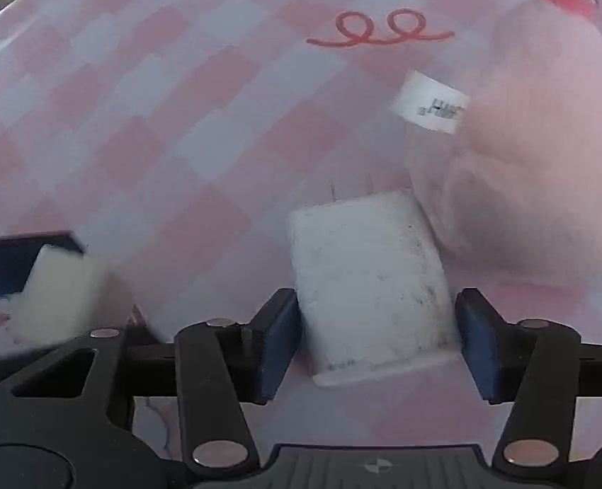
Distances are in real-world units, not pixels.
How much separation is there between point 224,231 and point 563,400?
0.463 feet

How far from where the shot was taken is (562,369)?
0.255 ft

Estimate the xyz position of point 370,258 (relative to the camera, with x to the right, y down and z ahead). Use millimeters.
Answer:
(18, 4, 141)

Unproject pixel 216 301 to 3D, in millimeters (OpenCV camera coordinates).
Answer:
(-29, 20, 180)

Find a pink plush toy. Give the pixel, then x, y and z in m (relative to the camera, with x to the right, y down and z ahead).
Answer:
(562, 156), at (0.063, -0.020, 0.115)

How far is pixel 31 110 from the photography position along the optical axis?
0.758ft

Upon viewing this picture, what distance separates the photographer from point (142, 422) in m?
0.17

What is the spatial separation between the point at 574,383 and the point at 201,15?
0.771 ft

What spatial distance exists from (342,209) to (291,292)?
1.10 inches

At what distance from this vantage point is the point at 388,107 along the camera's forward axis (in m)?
0.20

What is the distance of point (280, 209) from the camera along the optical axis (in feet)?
0.63

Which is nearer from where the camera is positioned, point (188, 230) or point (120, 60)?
point (188, 230)

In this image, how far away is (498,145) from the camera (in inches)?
4.67

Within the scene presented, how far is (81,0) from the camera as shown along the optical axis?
10.37 inches

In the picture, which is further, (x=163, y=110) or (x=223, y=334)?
(x=163, y=110)

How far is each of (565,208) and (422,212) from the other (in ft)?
0.13

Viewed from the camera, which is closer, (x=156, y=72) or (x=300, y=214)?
(x=300, y=214)

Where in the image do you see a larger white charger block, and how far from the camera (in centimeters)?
[369,283], 13.7 centimeters

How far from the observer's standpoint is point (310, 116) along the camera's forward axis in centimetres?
20.7
